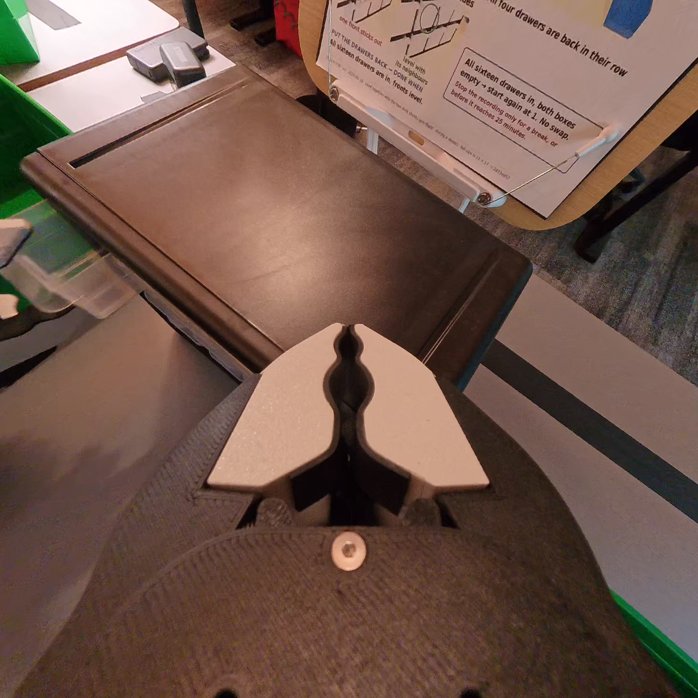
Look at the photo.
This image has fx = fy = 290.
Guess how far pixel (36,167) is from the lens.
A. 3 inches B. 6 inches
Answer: B. 6 inches
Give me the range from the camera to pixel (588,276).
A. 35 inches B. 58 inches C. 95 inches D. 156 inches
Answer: B. 58 inches
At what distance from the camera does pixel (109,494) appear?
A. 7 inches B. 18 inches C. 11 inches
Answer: C. 11 inches
